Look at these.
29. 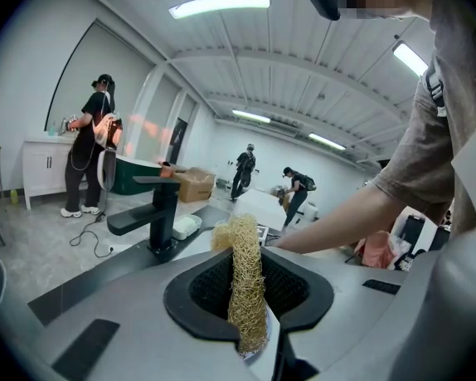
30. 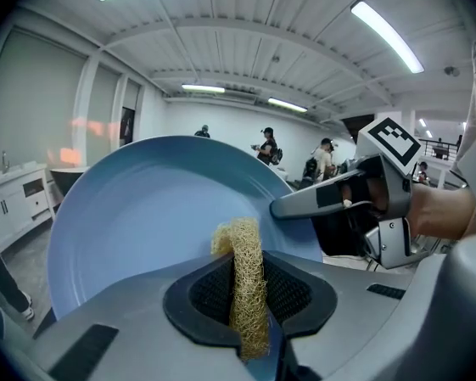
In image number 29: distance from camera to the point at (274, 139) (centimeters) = 430
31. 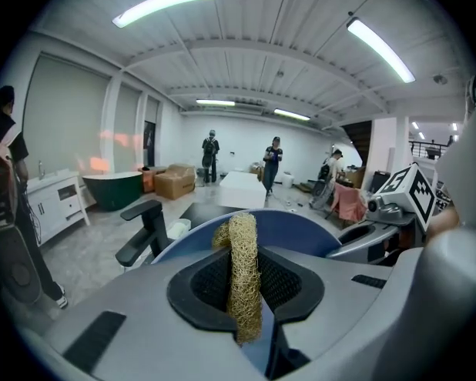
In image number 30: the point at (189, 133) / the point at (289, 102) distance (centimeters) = 338
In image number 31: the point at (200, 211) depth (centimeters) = 60
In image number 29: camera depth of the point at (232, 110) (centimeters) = 346
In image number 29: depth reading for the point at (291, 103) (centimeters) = 259
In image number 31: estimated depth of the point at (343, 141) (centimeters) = 403
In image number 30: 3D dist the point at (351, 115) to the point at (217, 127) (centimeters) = 433
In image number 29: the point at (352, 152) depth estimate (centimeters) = 336
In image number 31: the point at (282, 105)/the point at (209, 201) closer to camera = point at (209, 201)
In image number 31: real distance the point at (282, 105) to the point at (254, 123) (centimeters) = 128
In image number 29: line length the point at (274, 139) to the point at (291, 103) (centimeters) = 174
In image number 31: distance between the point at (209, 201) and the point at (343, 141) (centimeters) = 622
